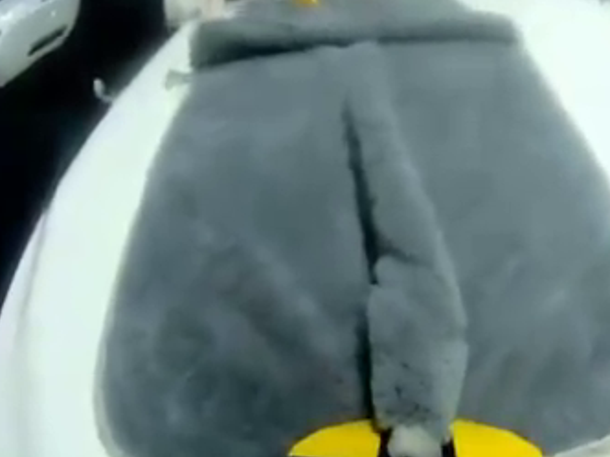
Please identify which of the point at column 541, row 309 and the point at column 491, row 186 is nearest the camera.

the point at column 541, row 309

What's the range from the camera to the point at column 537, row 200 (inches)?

6.4in

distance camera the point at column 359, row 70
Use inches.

11.3in

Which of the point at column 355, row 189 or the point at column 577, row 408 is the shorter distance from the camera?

the point at column 577, row 408

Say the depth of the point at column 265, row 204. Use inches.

7.7in

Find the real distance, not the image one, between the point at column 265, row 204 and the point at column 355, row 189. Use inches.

1.8in

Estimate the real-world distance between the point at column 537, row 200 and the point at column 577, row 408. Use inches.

4.1in

